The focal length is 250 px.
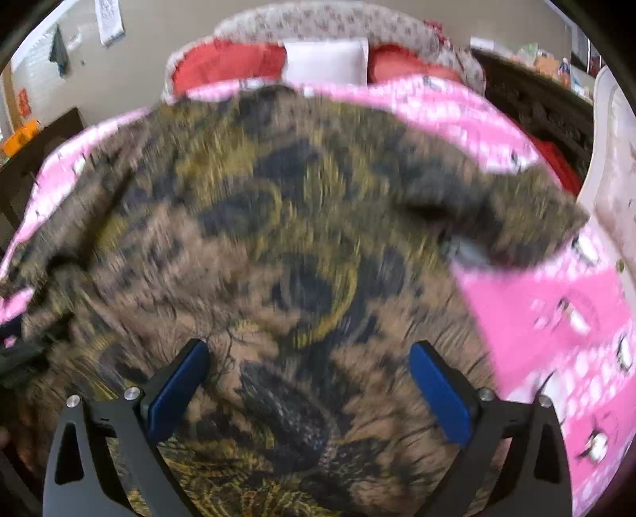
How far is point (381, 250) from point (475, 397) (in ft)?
0.337

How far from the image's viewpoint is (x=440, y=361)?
3.32 inches

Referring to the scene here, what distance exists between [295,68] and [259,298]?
74.2 cm

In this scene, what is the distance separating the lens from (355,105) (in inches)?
8.93

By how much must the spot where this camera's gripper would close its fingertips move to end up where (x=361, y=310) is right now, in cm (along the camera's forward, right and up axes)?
(-0.4, 2.6, 1.6)

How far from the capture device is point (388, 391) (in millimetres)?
98

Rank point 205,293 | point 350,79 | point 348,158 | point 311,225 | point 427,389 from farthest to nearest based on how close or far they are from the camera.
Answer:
point 350,79 > point 348,158 > point 311,225 > point 205,293 > point 427,389

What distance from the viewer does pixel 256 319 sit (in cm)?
12.3

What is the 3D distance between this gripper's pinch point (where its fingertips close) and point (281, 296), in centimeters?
2.8

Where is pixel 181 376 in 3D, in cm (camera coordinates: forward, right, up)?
(8.0, -5.0, -4.1)

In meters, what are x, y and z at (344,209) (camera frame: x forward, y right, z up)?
(0.168, 0.025, 0.043)

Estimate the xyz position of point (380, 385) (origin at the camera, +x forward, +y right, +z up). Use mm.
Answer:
(100, 33, -52)

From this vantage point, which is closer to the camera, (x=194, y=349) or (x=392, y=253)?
(x=194, y=349)

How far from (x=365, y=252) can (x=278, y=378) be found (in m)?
0.088

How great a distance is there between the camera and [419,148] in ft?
0.514

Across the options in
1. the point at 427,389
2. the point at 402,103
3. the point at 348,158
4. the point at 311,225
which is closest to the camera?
the point at 427,389

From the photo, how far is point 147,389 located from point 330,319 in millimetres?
91

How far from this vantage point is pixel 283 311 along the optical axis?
0.416 feet

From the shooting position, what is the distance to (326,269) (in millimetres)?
142

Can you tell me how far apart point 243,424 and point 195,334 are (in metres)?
0.052

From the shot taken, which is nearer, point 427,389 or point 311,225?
point 427,389

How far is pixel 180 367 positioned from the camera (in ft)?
0.266

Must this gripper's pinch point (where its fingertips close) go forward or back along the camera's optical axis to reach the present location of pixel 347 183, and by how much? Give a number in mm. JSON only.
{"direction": "forward", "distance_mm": 51}

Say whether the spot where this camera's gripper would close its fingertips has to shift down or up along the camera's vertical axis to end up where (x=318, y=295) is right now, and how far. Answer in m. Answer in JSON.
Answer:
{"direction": "up", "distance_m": 0.023}

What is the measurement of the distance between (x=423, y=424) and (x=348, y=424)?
36mm

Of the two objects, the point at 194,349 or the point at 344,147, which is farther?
the point at 344,147

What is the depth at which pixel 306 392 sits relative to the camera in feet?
0.319
